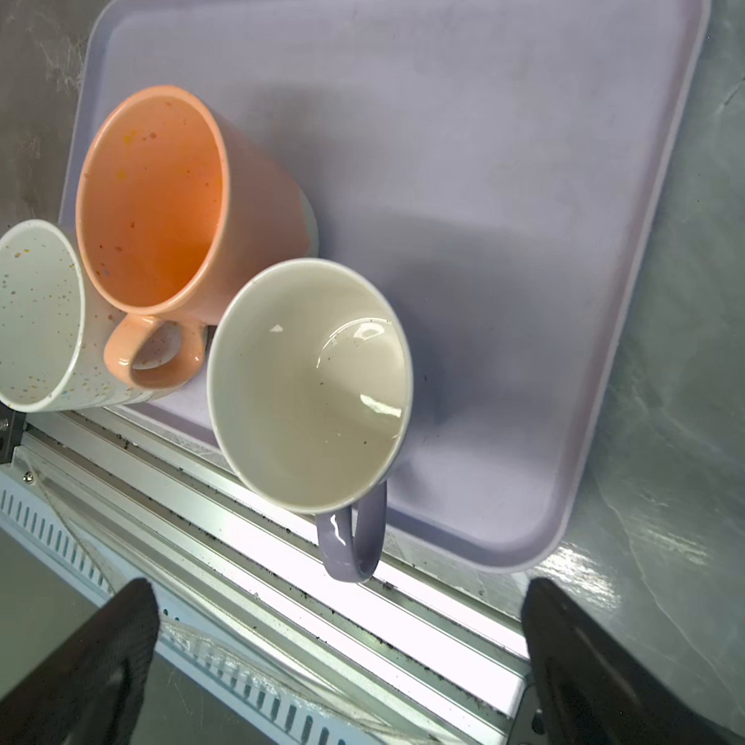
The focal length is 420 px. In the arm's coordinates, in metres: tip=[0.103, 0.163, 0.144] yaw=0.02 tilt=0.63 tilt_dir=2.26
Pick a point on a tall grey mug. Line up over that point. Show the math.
Tall grey mug: pixel (309, 365)
Going straight down, the gripper lands at: (446, 474)
Gap right in the picture ~ -0.069 m
Gap up in the picture ~ 0.052 m
Picture right, in the arm's axes = (cos(yaw), sin(yaw)) = (cos(0.02), sin(0.02)) = (1.000, 0.020)
Picture up, in the arm's axes = (-sin(yaw), cos(yaw)) = (-0.020, 1.000)
Move = gap right * picture right + gap up * picture up = -0.069 * (1.000, 0.020) + 0.052 * (-0.020, 1.000) = (-0.070, 0.051) m
Target = tip + move = (0.103, 0.163) + (-0.070, 0.051) = (0.033, 0.214) m
Length of the move = sqrt((-0.070)**2 + 0.051**2) = 0.087 m
Already lined up (within 0.02 m)? 0.087 >= 0.02, so no
